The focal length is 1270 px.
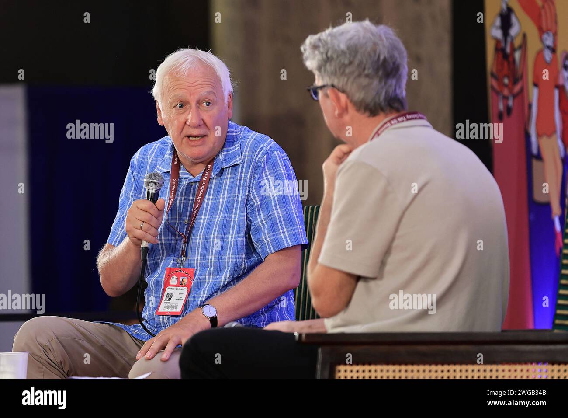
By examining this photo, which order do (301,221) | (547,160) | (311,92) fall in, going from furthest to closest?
(547,160) > (301,221) > (311,92)

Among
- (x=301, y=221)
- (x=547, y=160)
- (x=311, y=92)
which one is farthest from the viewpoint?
(x=547, y=160)

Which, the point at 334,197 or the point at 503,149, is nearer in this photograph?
the point at 334,197

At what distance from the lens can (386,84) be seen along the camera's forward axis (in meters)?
3.20

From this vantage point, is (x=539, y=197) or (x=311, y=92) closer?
(x=311, y=92)

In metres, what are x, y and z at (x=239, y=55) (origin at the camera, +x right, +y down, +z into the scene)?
(-0.30, -1.03, 8.55)

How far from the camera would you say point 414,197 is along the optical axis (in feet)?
9.52

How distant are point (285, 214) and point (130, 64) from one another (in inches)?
167

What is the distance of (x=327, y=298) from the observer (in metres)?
3.01

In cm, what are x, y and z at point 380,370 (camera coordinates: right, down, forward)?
(21, 36, 280)

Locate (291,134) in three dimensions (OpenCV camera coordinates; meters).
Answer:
(0.05, -0.51, 8.61)

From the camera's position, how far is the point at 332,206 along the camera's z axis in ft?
10.2

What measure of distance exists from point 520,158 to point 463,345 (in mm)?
5540

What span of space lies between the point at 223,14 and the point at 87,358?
4.55 metres

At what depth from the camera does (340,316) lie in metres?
3.11

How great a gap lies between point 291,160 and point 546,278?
187 centimetres

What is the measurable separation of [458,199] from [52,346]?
5.98ft

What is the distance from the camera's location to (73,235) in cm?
817

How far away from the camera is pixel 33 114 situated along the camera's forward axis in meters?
8.22

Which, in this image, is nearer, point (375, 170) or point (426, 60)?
point (375, 170)

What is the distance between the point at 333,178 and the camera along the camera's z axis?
321 centimetres

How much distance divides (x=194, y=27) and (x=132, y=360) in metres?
4.29

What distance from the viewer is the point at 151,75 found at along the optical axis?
306 inches
